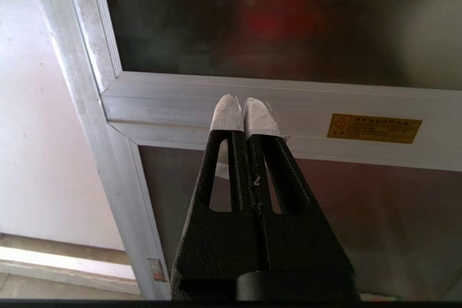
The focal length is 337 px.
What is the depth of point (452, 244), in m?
0.45
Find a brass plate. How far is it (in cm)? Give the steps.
Pixel: (374, 128)
Endpoints: (329, 125), (417, 131)
Apparent size = √((417 − 329)² + (131 − 125)²) = 88 px
Real size ≈ 8.5 cm
Depth = focal length × real size ÷ apparent size = 337 × 8.5 ÷ 88 = 32.6 cm
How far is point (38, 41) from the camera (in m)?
0.61
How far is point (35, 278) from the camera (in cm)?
117.7
